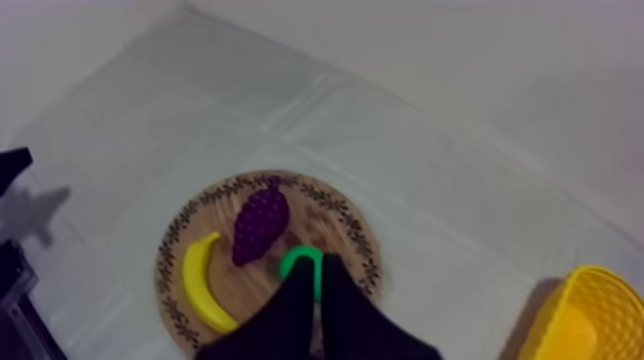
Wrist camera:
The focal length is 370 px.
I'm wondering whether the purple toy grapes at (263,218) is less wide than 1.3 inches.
no
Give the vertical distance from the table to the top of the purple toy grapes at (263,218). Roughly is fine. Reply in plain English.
It reaches 2 inches.
